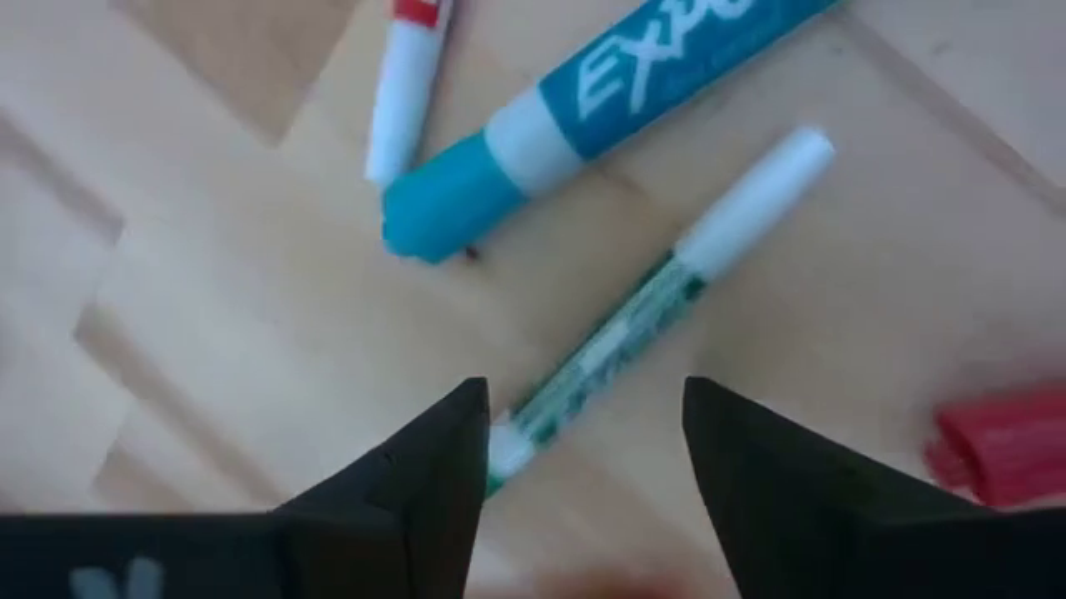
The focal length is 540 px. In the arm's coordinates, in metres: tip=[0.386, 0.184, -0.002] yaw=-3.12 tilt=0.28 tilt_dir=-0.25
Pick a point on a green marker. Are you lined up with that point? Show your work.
Green marker: at (658, 325)
Going straight down, the gripper lands at: (586, 393)
Gap right in the picture: about 0.013 m
Gap up in the picture: about 0.016 m
Picture right, in the arm's axes = (cos(yaw), sin(yaw)) = (cos(-3.12), sin(-3.12)) = (-1.000, -0.022)
Picture up, in the arm's axes = (-sin(yaw), cos(yaw)) = (0.022, -1.000)
Move = gap right * picture right + gap up * picture up = 0.013 * (-1.000, -0.022) + 0.016 * (0.022, -1.000) = (-0.013, -0.016) m
Target = tip + move = (0.386, 0.184) + (-0.013, -0.016) = (0.373, 0.168) m
Length of the move = sqrt((-0.013)^2 + (-0.016)^2) = 0.021 m
Lined up (within 0.02 m)? 0.021 >= 0.02, so no
